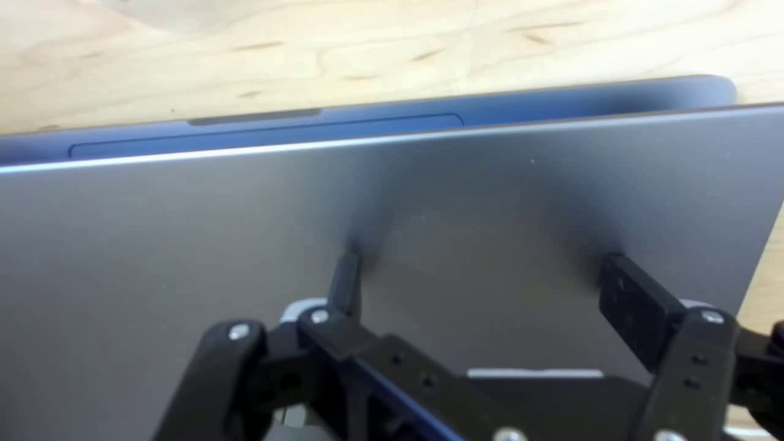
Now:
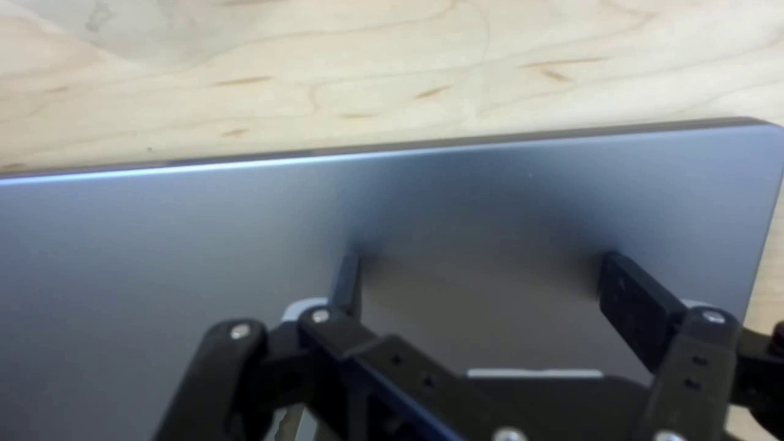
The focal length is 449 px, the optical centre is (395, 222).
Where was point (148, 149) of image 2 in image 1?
[172, 110]
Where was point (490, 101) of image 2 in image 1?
[479, 63]
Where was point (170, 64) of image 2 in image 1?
[193, 31]
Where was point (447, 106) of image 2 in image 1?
[440, 68]
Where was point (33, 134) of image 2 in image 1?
[69, 97]
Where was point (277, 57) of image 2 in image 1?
[288, 24]
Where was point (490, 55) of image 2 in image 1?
[478, 20]
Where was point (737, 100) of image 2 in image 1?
[701, 60]
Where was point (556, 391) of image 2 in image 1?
on the gripper
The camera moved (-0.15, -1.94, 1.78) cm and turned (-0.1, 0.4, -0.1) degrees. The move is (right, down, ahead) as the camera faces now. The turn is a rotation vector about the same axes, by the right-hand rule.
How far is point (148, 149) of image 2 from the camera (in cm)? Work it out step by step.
Same point in image 1: (172, 110)
Lens distortion: small
With the camera's turn undone = (172, 110) rotated by (0.1, -0.4, 0.1) degrees = (168, 108)
Parallax in y = 108 − 149 = -41 px
Pixels from centre = 108 − 222 = -114 px
Depth = (focal length × move down − pixels from centre × move ahead) ÷ parallax = (449 × (-1.94) − (-114) × 1.78) ÷ (-41) = (-871.06 − (-202.92)) ÷ (-41) = -668.14 ÷ (-41) = 16.3 cm
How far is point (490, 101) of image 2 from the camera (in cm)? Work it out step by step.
Same point in image 1: (479, 63)
Lens distortion: small
With the camera's turn undone = (479, 63) rotated by (0.1, -0.4, 0.1) degrees = (476, 62)
Parallax in y = 62 − 101 = -39 px
Pixels from centre = 62 − 222 = -160 px
Depth = (focal length × move down − pixels from centre × move ahead) ÷ parallax = (449 × (-1.94) − (-160) × 1.78) ÷ (-39) = (-871.06 − (-284.8)) ÷ (-39) = -586.26 ÷ (-39) = 15.0 cm
